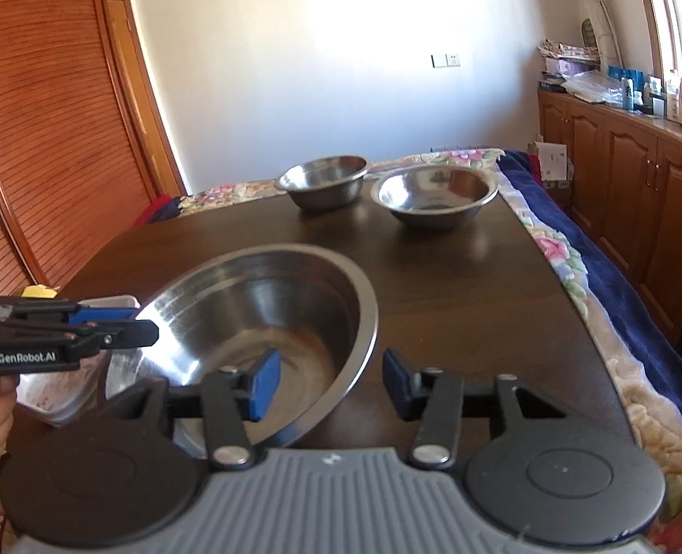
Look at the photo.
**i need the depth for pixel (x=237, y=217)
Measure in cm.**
about 46.1 cm

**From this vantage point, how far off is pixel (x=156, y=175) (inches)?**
about 49.0 in

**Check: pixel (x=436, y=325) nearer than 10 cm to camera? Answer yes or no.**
no

